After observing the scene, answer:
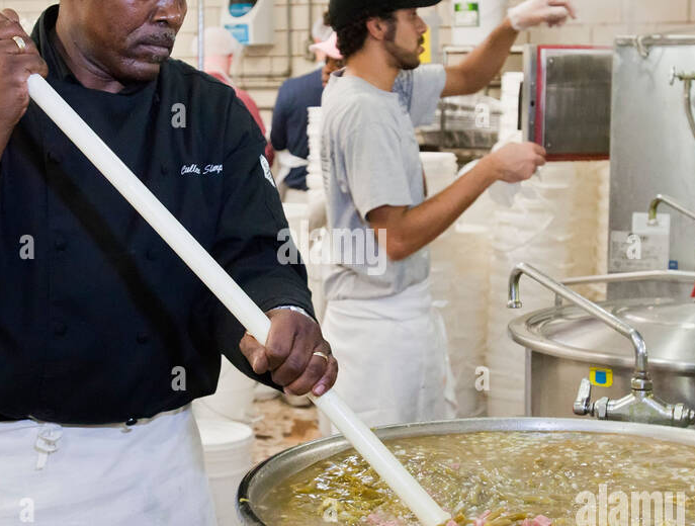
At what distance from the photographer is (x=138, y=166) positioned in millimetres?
1894

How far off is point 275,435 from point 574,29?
294 centimetres

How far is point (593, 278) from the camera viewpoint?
2811 mm

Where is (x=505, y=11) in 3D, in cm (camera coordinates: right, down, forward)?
(85, -135, 646)

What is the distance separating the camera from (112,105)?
6.17 ft

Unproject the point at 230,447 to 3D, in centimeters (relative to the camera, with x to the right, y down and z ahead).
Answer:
(-38, 60, 388)

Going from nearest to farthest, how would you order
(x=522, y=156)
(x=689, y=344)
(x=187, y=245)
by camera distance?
(x=187, y=245)
(x=689, y=344)
(x=522, y=156)

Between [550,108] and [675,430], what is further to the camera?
[550,108]

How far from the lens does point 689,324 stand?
7.97 feet

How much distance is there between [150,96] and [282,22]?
600 centimetres

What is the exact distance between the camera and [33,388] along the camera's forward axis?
69.4 inches

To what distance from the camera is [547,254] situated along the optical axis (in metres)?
4.70

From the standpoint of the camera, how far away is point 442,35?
7322 mm

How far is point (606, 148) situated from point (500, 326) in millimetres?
1005

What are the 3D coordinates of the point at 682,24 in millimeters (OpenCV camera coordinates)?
(1865, -1326, 6708)

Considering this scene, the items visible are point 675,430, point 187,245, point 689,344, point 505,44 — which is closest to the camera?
point 187,245

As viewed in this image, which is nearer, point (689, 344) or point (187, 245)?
point (187, 245)

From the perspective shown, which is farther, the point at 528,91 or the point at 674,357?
the point at 528,91

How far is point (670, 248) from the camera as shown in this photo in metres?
3.81

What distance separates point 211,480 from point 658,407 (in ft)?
6.86

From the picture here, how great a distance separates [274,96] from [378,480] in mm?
6300

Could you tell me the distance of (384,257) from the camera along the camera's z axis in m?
3.21

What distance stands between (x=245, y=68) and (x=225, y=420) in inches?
161
